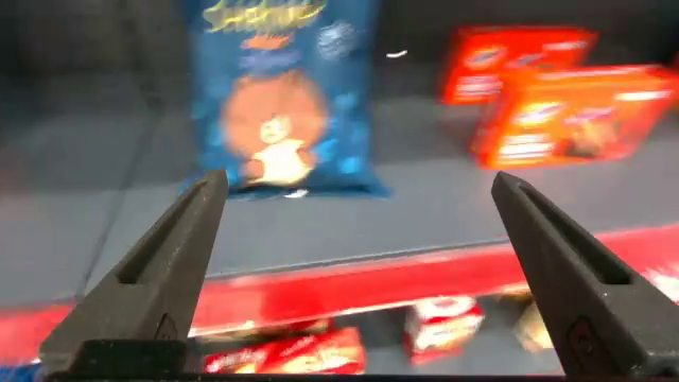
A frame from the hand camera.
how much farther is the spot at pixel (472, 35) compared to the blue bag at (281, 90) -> 14.4cm
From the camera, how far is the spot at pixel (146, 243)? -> 8.4cm
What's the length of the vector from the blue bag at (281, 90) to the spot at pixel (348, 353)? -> 39.4cm
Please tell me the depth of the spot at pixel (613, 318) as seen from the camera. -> 6.8cm
